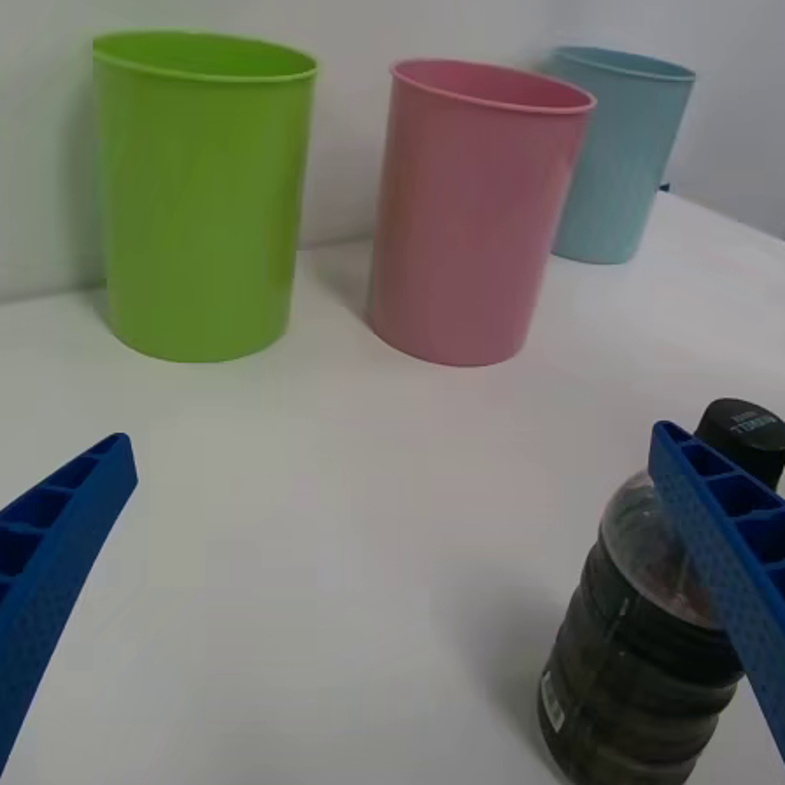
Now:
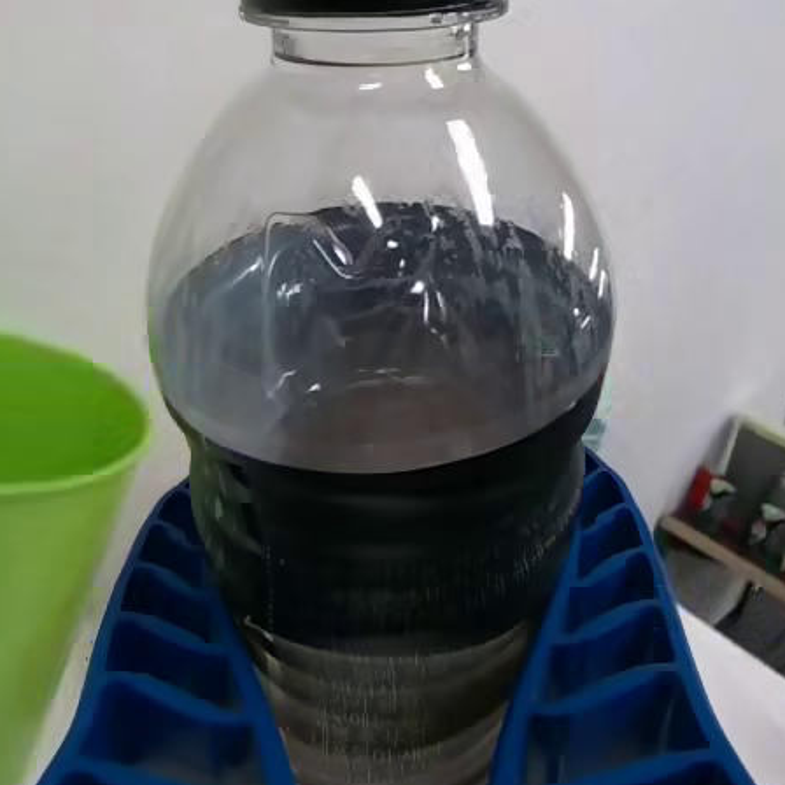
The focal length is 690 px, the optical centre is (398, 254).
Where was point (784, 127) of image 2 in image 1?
out of view
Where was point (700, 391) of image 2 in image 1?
out of view
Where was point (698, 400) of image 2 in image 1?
out of view
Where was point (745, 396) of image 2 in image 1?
out of view
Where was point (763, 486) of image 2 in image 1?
out of view
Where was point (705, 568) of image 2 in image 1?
out of view
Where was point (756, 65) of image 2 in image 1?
out of view
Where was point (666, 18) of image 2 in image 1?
out of view
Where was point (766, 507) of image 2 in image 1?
out of view
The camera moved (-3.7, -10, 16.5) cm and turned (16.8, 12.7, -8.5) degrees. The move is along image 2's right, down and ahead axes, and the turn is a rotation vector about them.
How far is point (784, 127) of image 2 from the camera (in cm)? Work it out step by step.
In image 1: out of view, so can't triangulate
Estimated depth ≈ 119.0 cm
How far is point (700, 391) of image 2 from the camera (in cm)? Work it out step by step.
In image 1: out of view, so can't triangulate
Estimated depth ≈ 137.0 cm
